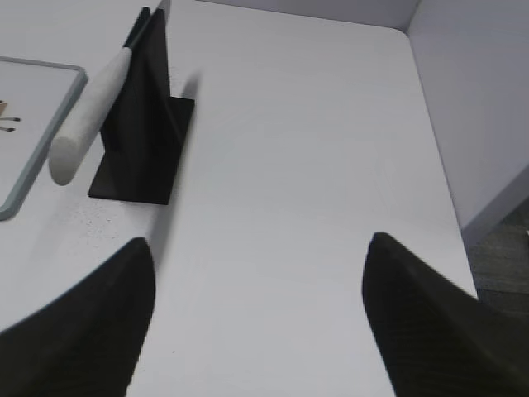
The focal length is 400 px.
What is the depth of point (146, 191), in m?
0.408
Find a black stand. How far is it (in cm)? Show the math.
Pixel: (144, 131)
Edges: (125, 200), (166, 48)
Size in pixels = √((166 - 125)² + (200 - 48)²) = 157 px
Actual size ≈ 16.6 cm
Distance from the camera = focal length × actual size / size in pixels = 400 × 16.6 / 157 = 42.3 cm
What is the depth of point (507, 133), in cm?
38.5
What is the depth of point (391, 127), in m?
0.510
